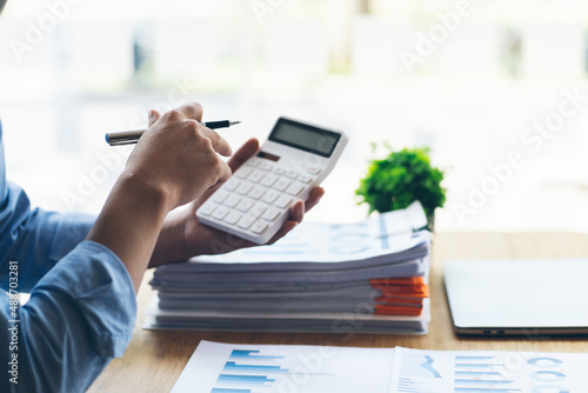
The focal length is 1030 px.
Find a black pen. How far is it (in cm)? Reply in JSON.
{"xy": [139, 132], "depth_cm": 101.6}
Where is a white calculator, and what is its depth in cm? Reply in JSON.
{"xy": [273, 180], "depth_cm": 109.8}
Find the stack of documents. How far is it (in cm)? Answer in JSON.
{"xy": [308, 280], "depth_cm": 104.8}
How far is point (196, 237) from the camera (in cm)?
108.9
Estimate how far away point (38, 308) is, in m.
0.83
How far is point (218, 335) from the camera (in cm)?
105.4
